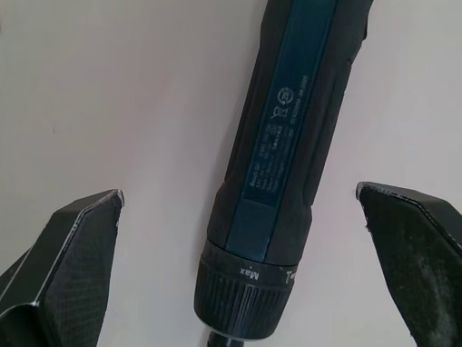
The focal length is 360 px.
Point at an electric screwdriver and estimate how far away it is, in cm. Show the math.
Position in the image: (289, 141)
Edge pixels: (234, 141), (324, 165)
Size in the image = √((324 - 234)² + (165 - 141)²) = 93 px
Physical size ≈ 3.4 cm
Depth = focal length × physical size / size in the image = 360 × 3.4 / 93 = 13.2 cm
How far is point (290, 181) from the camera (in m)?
0.13
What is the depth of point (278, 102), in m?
0.13
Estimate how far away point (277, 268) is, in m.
0.13
